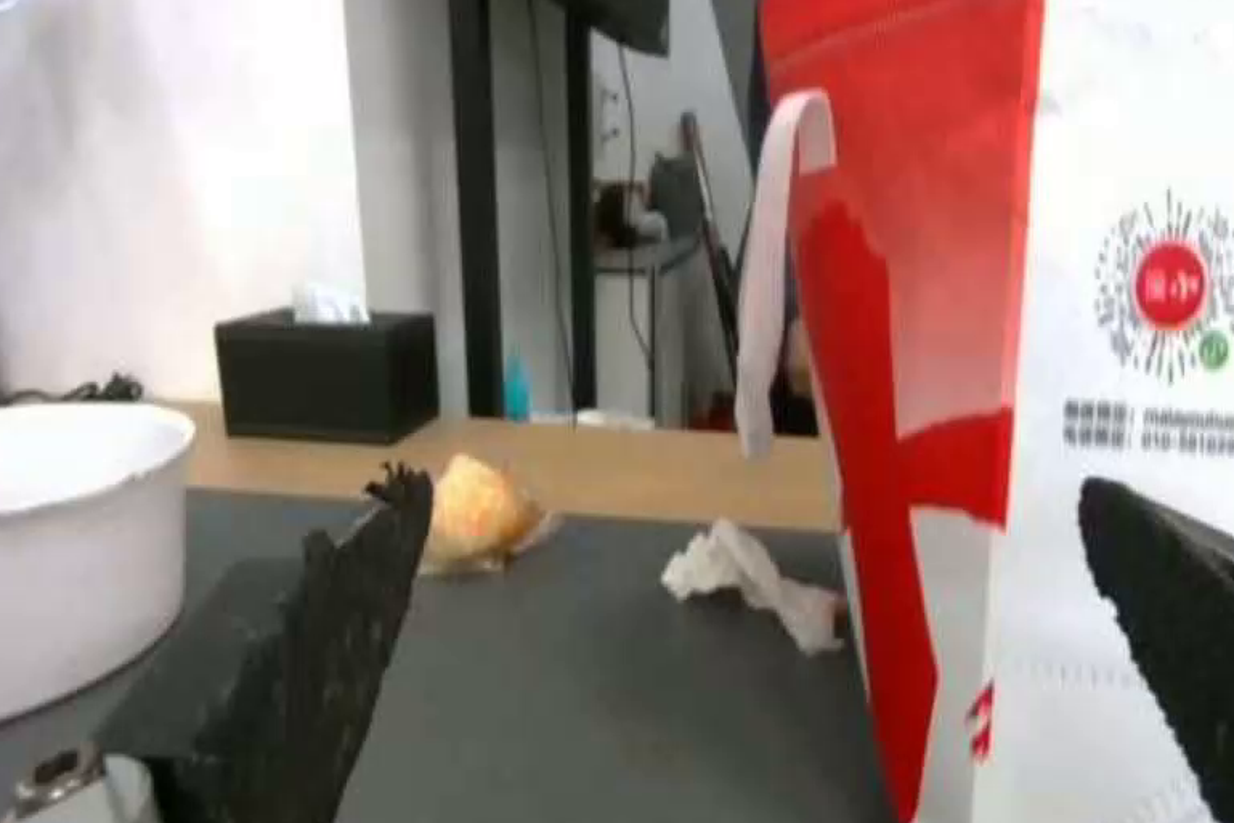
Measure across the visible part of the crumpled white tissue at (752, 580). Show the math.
Actual span ≈ 12.1 cm
Edges: (682, 550), (836, 617)
Apparent span = √((836 − 682)² + (617 − 550)²) = 168 px
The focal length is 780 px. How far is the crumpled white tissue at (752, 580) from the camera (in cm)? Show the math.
Depth = focal length × actual span / apparent span = 780 × 12.1 / 168 = 56.2 cm
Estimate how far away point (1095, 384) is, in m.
0.26
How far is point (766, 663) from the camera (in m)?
0.48
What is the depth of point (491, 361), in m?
1.08
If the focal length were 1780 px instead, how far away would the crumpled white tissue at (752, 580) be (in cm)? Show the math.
Depth = focal length × actual span / apparent span = 1780 × 12.1 / 168 = 128.2 cm
